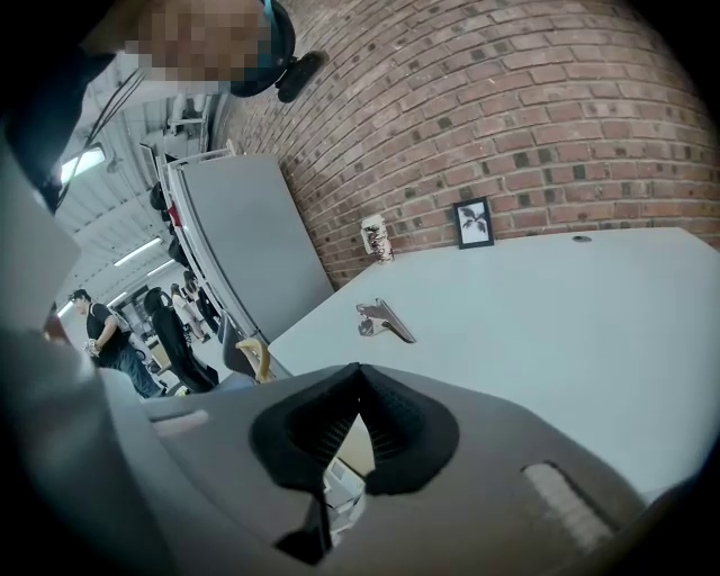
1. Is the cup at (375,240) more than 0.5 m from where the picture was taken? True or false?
True
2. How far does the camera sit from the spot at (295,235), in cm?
85 cm
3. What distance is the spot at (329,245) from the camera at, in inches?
38 in
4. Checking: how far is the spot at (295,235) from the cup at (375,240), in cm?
47 cm
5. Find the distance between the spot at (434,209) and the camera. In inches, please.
21 in
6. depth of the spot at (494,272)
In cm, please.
32 cm
